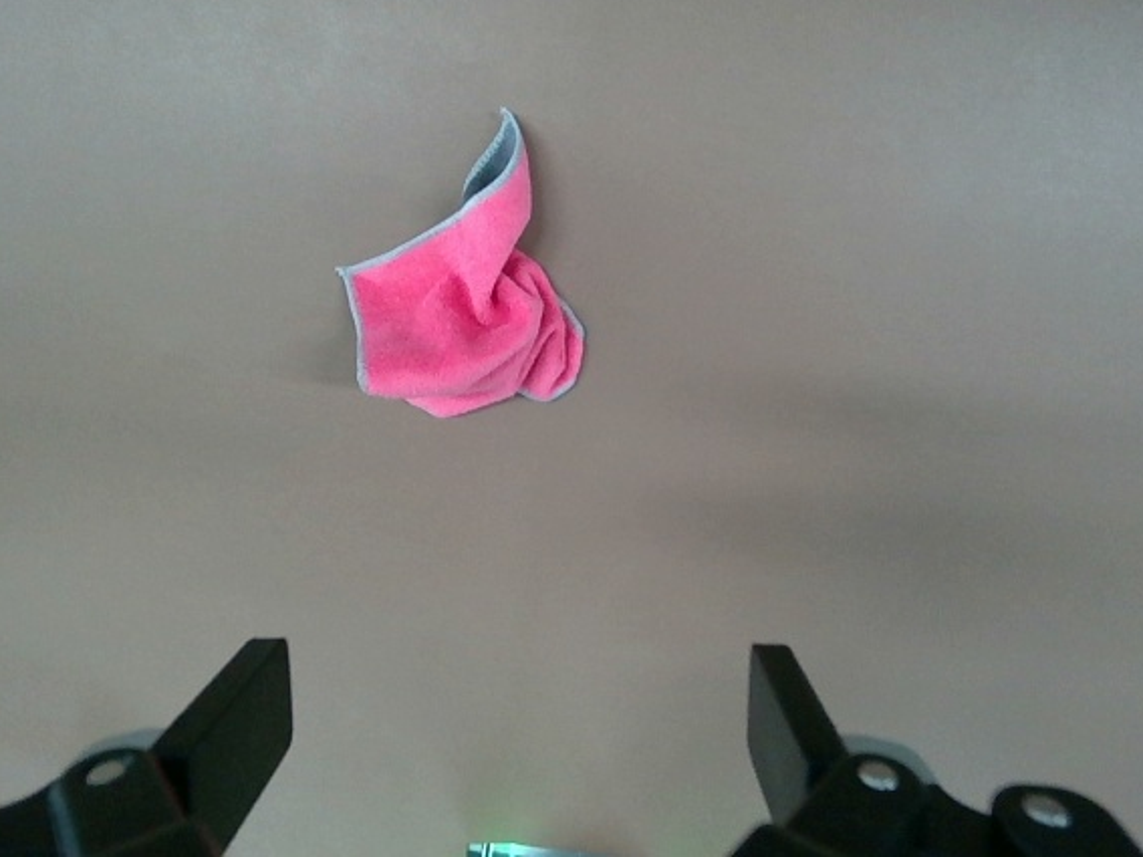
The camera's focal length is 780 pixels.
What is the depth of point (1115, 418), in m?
0.56
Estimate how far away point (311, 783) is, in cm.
65.1
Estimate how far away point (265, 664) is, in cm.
13.7
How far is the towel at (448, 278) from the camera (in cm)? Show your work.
Actual size ≈ 12.6 cm
Edges: (351, 307), (525, 256)
Apparent size = √((525 - 351)² + (307 - 256)²) = 181 px
Depth = focal length × actual size / apparent size = 780 × 12.6 / 181 = 54.3 cm
